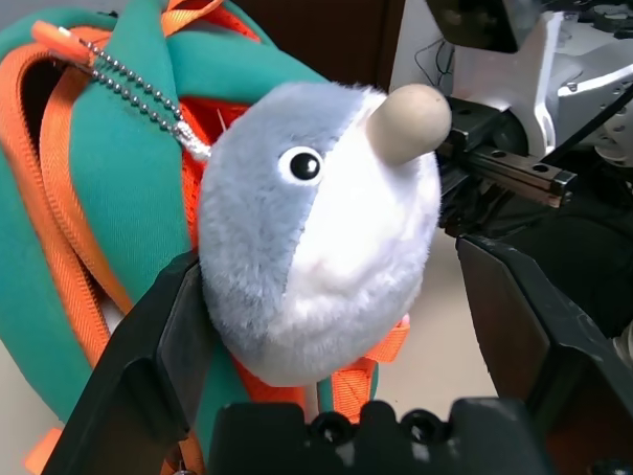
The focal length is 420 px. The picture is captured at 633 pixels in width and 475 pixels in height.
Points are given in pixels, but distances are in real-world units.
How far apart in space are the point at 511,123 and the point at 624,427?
0.190 m

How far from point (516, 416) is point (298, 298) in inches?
1.99

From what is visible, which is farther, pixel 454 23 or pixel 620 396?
pixel 454 23

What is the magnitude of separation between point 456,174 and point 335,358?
5.49 inches

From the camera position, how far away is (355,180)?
9.4 centimetres

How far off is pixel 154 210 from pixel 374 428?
8.4 centimetres

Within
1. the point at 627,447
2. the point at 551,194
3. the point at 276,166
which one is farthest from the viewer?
the point at 551,194

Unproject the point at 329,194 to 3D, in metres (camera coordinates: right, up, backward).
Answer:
(0.003, 0.010, -0.092)

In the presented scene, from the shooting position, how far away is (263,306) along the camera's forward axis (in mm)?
98

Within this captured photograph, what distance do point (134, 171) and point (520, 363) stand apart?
107 mm

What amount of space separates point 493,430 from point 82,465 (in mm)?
61

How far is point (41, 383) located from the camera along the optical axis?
0.429ft

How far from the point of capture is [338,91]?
0.103m

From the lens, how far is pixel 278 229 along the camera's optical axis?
91mm

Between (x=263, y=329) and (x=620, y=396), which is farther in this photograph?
(x=263, y=329)

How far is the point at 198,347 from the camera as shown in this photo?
9.9 cm

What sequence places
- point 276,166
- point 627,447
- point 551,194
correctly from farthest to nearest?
point 551,194
point 276,166
point 627,447

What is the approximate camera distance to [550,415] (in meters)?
0.079

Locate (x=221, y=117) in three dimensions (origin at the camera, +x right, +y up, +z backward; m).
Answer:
(-0.034, 0.042, -0.146)

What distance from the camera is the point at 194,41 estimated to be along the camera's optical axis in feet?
0.464

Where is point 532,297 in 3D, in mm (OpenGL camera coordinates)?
(45, -13, -86)

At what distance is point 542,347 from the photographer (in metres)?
0.078

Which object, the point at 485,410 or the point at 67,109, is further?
the point at 67,109
